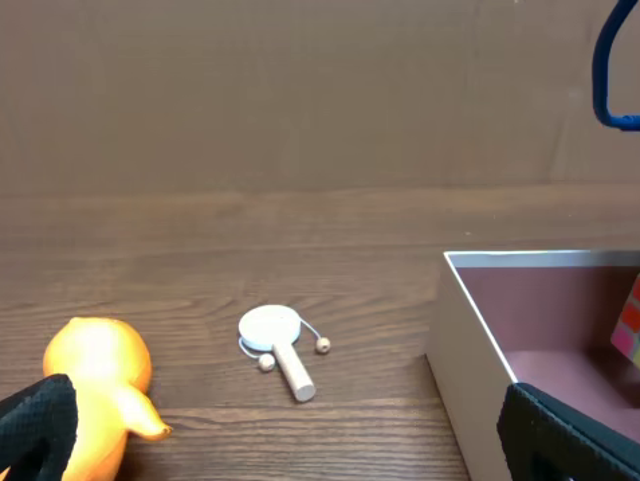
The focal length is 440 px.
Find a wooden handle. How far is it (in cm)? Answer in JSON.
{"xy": [294, 370], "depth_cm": 30.4}
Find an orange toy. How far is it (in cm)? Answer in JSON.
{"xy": [97, 351], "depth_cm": 26.4}
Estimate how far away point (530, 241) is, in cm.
48.1
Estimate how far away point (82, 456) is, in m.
0.202
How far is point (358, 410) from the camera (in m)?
0.293
